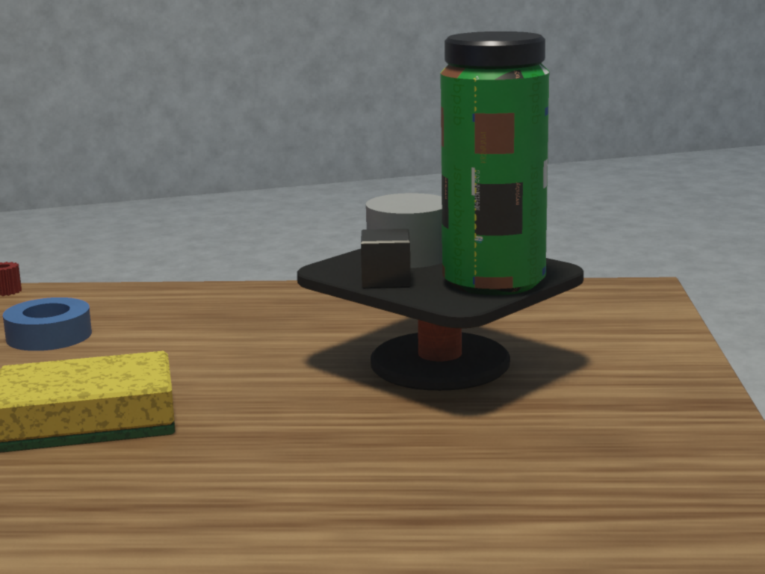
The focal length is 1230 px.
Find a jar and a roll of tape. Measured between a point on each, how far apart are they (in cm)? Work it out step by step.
Jar: at (494, 161), depth ≈ 68.3 cm
Roll of tape: at (47, 323), depth ≈ 82.3 cm
Difference in the image plane ≈ 30.2 cm
Depth difference = 82.3 - 68.3 = 14.0 cm
Straight-line distance = √(difference in the image plane² + depth difference²) = √(30.2² + 14.0²) = 33.3 cm
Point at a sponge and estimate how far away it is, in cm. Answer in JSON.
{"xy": [85, 401], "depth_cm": 67.5}
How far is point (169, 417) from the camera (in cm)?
68.8
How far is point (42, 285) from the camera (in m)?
0.97
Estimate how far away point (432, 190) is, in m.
4.04
